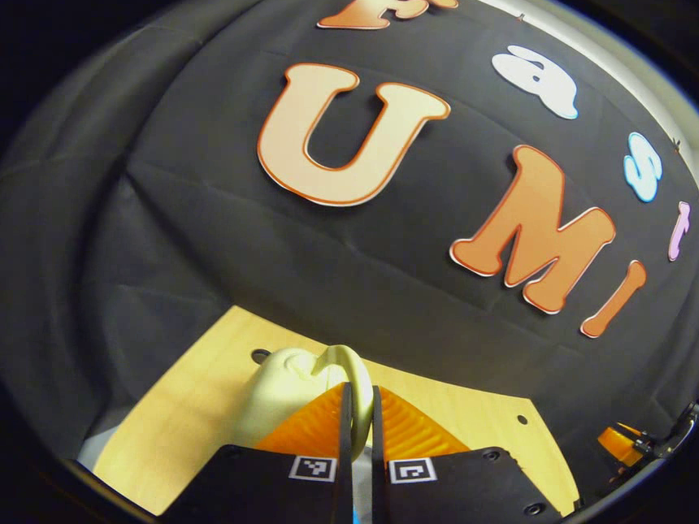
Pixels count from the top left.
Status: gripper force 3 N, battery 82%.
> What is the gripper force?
3 N
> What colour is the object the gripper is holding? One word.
Cream
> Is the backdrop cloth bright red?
No, the backdrop cloth is black.
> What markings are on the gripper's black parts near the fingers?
They have square black-and-white fiducial markers on them.
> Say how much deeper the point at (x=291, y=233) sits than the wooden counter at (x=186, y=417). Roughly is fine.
My estimate is 0.22 meters.
